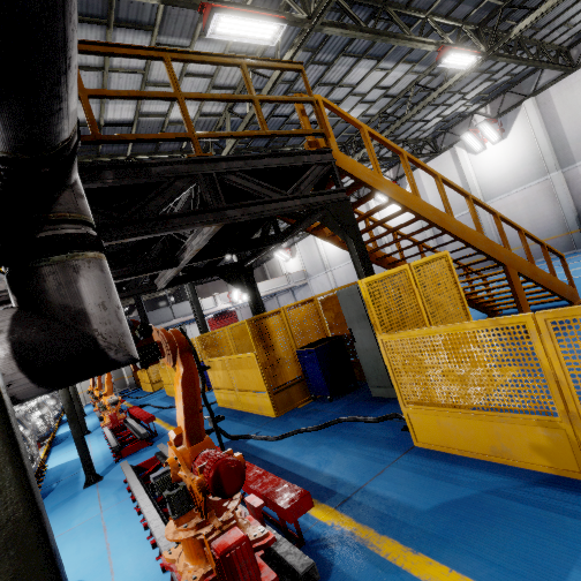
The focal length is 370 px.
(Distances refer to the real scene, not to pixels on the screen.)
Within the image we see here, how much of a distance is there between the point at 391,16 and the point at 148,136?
9.35 m

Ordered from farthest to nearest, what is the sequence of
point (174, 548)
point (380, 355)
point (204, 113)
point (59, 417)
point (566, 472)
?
point (59, 417) → point (204, 113) → point (380, 355) → point (174, 548) → point (566, 472)

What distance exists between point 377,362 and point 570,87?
1832 centimetres

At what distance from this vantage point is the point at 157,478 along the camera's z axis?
341cm

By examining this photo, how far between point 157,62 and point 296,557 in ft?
35.7

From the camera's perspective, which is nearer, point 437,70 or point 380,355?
point 380,355

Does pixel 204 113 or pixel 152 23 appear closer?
pixel 152 23

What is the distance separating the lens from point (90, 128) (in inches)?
149

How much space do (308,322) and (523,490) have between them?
6116 millimetres

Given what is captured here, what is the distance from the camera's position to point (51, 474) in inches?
412

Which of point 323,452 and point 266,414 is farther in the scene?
point 266,414

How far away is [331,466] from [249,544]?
2.45 m

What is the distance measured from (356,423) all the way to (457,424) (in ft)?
7.64

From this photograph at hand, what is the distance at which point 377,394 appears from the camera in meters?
7.07

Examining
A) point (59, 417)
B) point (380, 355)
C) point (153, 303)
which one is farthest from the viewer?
point (153, 303)

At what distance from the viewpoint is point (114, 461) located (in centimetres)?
937

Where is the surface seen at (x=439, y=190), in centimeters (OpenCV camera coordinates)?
(285, -190, 684)

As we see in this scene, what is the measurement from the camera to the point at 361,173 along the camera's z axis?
5828 millimetres

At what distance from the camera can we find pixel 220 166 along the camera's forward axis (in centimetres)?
444

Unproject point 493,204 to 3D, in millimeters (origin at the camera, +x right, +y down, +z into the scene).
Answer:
(11738, -4951, 20584)

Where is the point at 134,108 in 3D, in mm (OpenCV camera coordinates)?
(-4570, -5357, 11068)

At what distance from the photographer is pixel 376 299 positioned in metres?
5.16

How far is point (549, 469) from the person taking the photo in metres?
3.28
